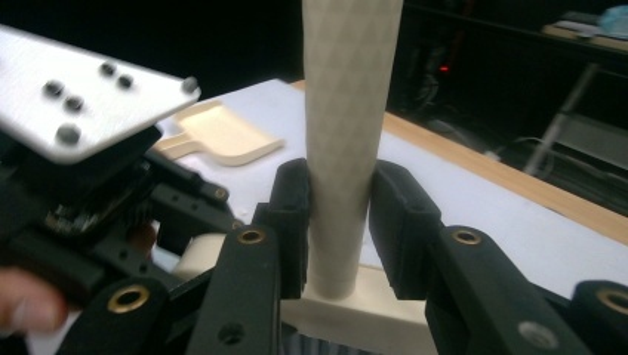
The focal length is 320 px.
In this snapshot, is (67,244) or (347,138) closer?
(347,138)

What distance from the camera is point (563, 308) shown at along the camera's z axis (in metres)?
0.064

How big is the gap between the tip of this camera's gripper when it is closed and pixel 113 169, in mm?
96

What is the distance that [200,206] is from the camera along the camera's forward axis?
0.161 metres

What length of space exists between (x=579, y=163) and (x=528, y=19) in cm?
66.4

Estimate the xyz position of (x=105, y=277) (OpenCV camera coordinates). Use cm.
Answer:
(-8.4, 4.0, 12.9)

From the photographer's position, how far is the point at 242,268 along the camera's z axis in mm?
64

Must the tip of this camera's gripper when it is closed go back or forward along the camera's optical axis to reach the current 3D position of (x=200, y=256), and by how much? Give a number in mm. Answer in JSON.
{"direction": "forward", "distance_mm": 34}

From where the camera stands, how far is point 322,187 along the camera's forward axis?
0.094m

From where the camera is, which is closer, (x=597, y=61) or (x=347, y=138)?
(x=347, y=138)

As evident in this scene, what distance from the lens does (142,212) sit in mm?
160

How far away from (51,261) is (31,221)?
17mm

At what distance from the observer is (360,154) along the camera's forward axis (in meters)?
0.088

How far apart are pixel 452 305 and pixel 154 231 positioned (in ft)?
0.507

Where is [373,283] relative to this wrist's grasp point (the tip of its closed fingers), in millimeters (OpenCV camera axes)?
(18, 38, 30)

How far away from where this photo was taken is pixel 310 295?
0.129 metres

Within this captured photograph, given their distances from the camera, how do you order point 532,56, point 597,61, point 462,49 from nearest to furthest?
point 597,61 → point 532,56 → point 462,49

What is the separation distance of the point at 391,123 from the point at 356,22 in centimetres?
53.4

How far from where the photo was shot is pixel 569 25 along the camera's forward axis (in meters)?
1.008

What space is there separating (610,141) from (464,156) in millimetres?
1264

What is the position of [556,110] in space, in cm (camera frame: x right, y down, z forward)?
(107.8, -30.3, 141.2)

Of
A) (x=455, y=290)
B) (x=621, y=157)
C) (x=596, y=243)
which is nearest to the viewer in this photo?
(x=455, y=290)

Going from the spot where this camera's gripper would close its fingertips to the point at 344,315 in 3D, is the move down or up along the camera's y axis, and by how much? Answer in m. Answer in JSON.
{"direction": "down", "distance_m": 0.047}

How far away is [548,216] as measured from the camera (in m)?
0.394

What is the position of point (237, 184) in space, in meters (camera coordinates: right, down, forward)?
(-0.094, 0.007, 0.403)

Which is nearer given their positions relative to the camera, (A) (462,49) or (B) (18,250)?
(B) (18,250)

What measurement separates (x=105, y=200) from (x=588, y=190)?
176.4 cm
